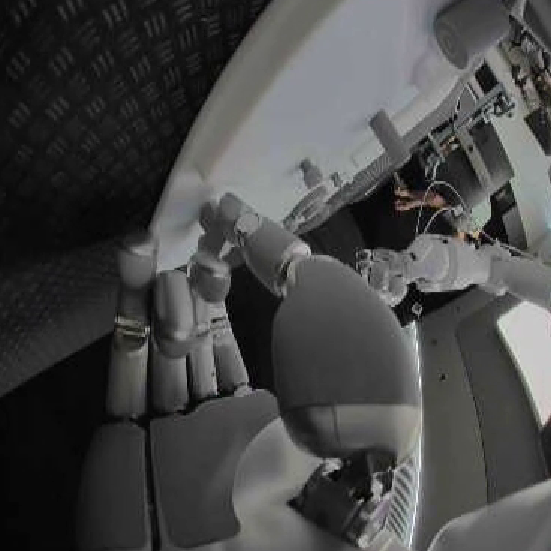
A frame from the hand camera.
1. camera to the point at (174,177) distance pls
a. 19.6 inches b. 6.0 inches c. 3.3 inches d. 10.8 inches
c. 3.3 inches
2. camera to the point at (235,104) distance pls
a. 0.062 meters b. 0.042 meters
a. 0.062 meters
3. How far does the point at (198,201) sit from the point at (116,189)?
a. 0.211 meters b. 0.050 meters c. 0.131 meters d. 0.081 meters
b. 0.050 meters
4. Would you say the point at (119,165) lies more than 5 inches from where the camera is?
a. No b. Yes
a. No
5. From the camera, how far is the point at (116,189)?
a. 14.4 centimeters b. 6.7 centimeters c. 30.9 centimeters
b. 6.7 centimeters
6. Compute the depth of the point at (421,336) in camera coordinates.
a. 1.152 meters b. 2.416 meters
b. 2.416 meters
